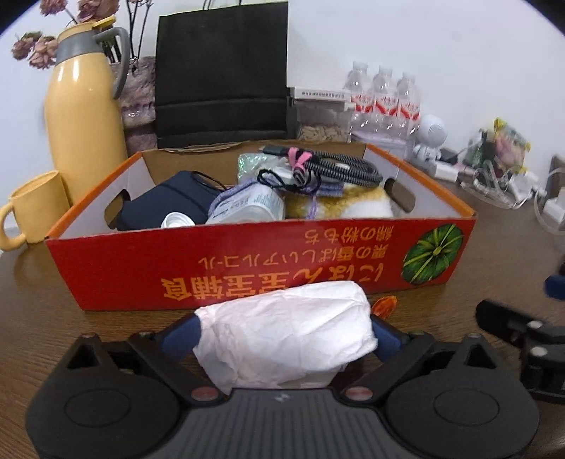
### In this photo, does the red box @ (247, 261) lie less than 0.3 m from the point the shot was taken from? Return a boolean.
true

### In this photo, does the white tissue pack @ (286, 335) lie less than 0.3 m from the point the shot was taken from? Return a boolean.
true

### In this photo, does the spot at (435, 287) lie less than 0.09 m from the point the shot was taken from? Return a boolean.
false

